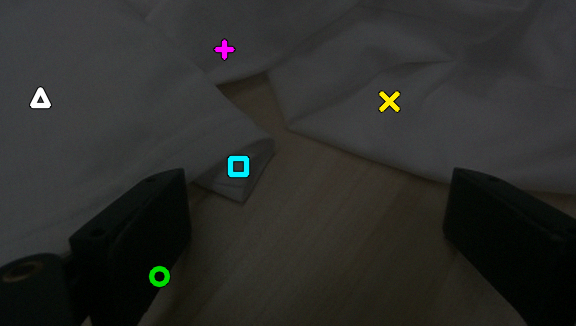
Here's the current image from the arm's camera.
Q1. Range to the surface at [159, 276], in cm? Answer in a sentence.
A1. The photo places the surface at [159, 276] at a depth of 7.3 cm.

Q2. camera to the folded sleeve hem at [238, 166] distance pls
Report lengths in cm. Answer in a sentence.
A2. The camera sees the folded sleeve hem at [238, 166] at a depth of 10.1 cm.

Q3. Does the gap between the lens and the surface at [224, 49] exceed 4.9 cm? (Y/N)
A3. Y.

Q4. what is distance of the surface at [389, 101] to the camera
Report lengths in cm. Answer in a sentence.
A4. The distance between the lens and the surface at [389, 101] is 12.0 cm.

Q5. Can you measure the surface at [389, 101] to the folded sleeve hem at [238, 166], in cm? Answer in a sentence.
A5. Between the surface at [389, 101] and the folded sleeve hem at [238, 166], the distance is 6.7 cm.

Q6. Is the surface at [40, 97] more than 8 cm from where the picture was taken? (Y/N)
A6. Y.

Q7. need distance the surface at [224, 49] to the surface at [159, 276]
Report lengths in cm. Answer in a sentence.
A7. A string stretched from the surface at [224, 49] to the surface at [159, 276] would measure 8.9 cm.

